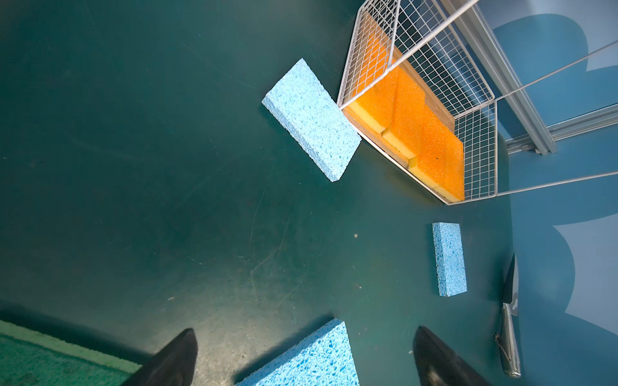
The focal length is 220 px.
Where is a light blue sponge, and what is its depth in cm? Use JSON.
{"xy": [299, 102], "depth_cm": 23.7}
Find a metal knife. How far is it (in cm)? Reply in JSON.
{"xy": [505, 338], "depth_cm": 46.0}
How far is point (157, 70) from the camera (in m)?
0.180
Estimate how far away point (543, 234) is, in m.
0.585
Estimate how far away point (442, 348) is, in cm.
7.8
